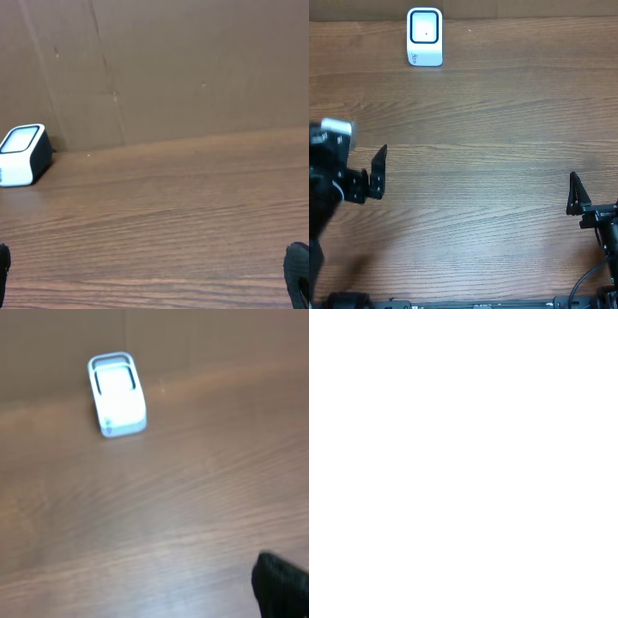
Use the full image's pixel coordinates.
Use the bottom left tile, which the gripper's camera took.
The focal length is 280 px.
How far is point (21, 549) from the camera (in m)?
0.415
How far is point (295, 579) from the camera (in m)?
0.074
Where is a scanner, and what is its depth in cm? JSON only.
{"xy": [118, 395], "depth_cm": 51.2}
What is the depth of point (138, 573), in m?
0.386
